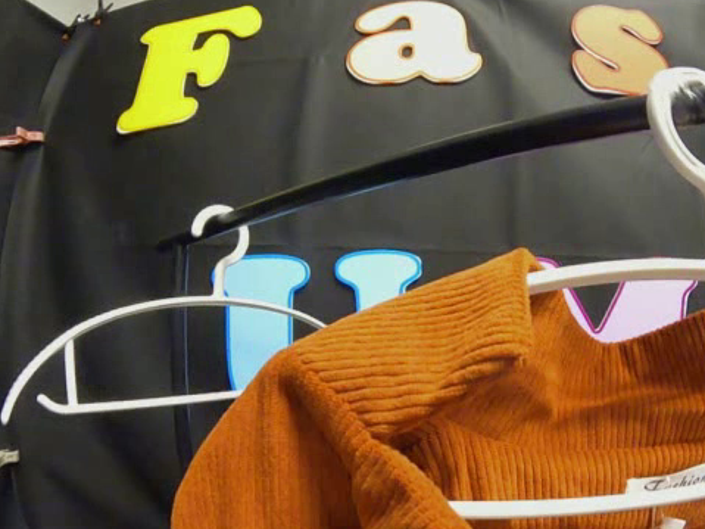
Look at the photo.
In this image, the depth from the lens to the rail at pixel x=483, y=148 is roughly 23cm.
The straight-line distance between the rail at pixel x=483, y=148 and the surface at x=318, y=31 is 77cm.
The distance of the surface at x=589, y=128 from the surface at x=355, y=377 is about 16cm.
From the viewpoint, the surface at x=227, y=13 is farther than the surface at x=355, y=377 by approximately 75cm.
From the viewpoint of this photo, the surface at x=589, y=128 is 19cm away.
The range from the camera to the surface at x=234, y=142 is 80cm.
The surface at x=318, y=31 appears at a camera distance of 83cm.
